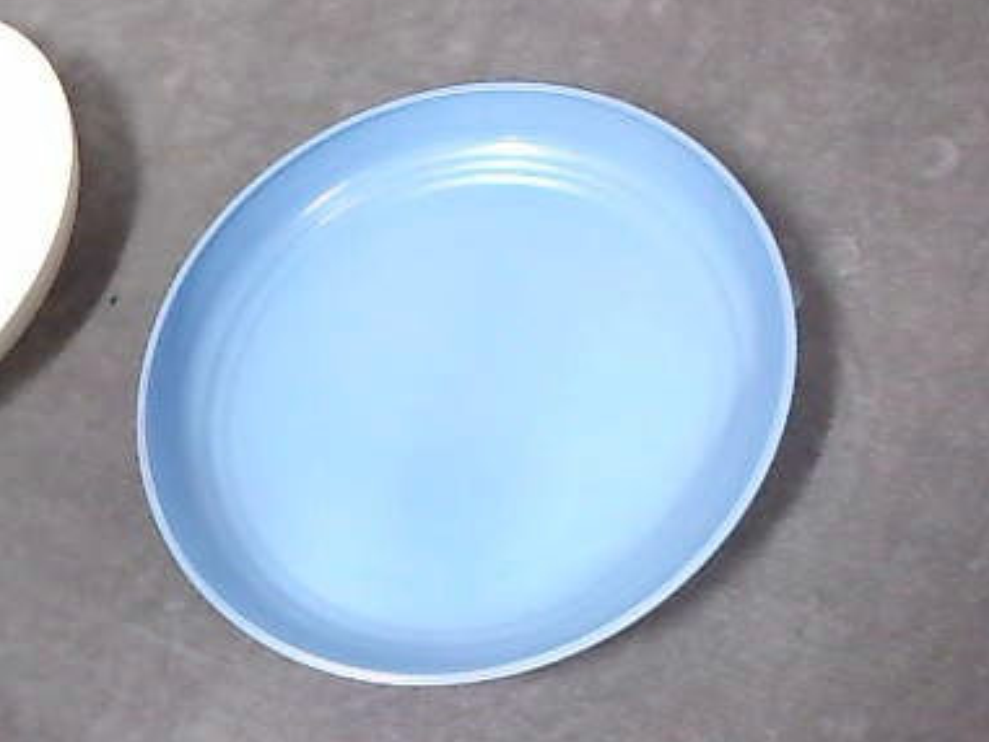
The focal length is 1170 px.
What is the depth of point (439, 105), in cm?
38.7
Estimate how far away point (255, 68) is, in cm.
45.0
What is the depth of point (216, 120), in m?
0.45
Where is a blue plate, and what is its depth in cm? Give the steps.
Pixel: (465, 387)
Edge pixels: (163, 535), (769, 232)
Span in pixels = √((769 − 163)² + (535 − 232)²) = 678 px
True span ≈ 19.7 cm
Depth = focal length × true span / span in pixels = 1170 × 19.7 / 678 = 34.0 cm
